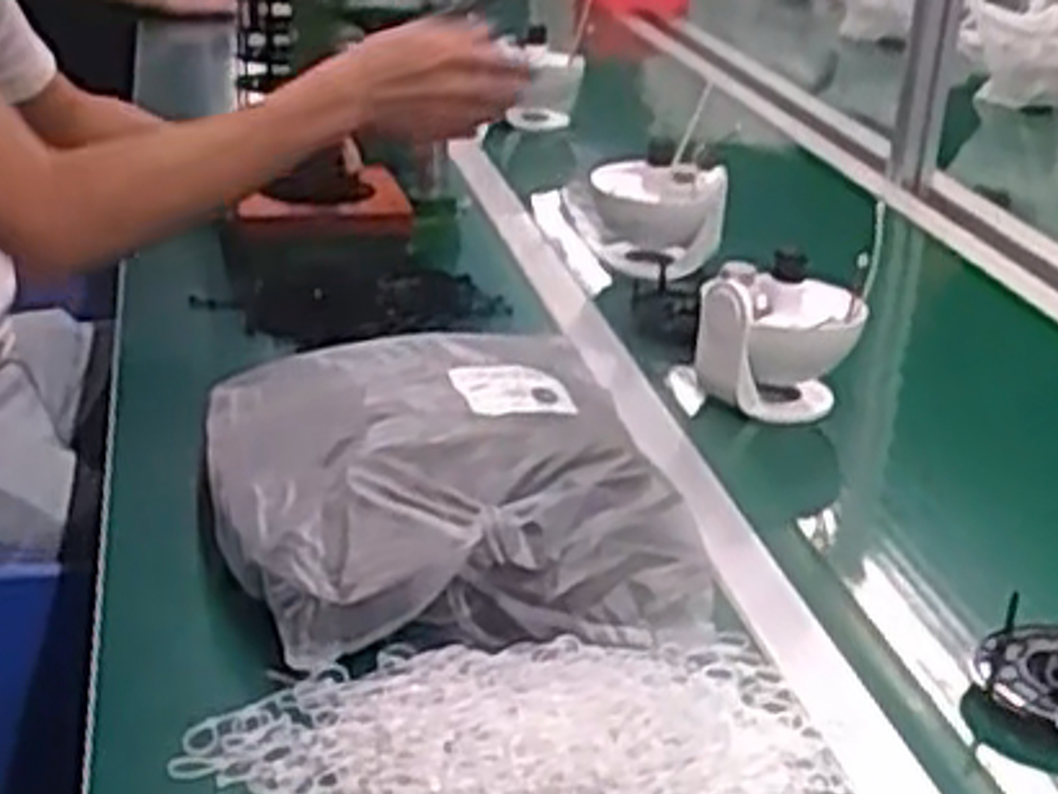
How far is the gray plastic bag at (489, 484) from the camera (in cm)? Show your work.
Edge pixels: (212, 535), (676, 490)
True size ≈ 27.5 cm
Apparent size = √((676 - 212)² + (535 - 490)²) = 466 px
Focal length ≈ 1570 px
Depth = focal length × true size / apparent size = 1570 × 27.5 / 466 = 92.7 cm
